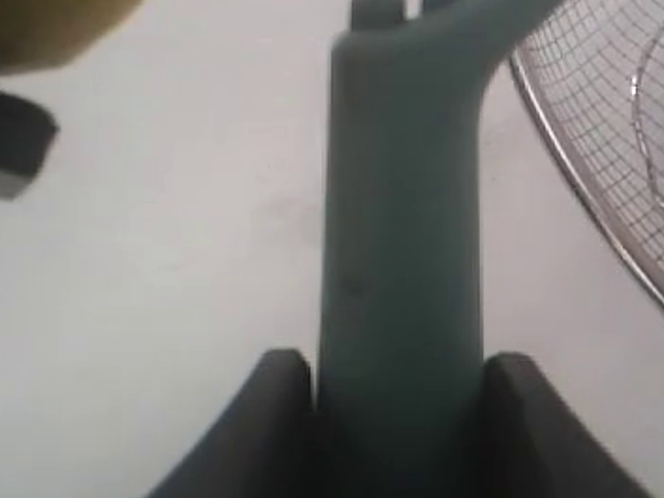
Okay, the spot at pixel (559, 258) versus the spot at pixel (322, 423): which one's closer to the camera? spot at pixel (322, 423)
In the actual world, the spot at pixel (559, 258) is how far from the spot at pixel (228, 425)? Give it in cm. 22
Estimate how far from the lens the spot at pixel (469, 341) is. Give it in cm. 11
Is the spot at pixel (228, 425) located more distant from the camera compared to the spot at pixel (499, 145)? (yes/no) No.
